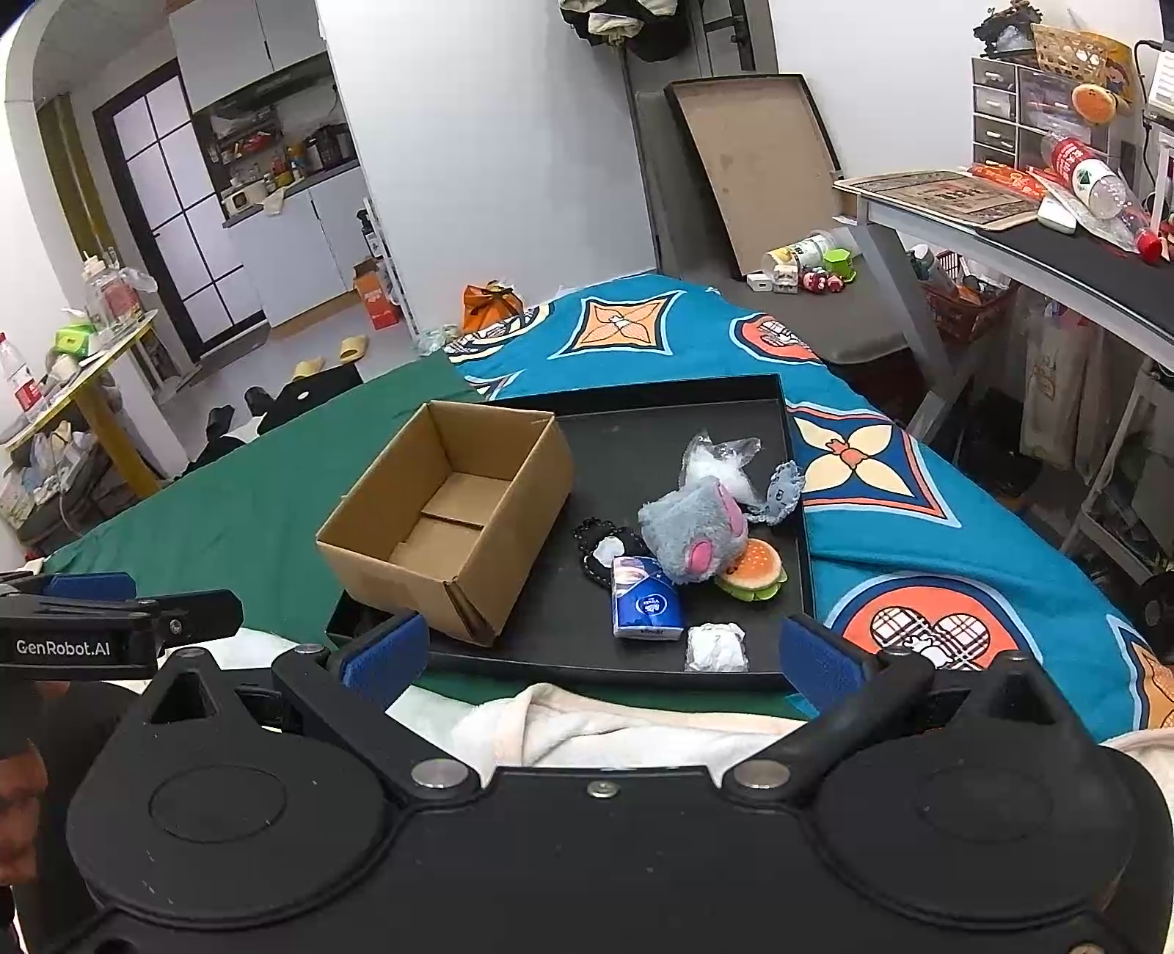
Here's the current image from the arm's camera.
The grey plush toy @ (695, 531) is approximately 7.6 centimeters in width.
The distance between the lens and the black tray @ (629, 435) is 61.8 centimeters.
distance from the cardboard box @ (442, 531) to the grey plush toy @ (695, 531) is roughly 27.5 centimeters
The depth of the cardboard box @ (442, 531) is 54.6 centimeters.
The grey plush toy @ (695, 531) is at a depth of 40.3 centimeters.
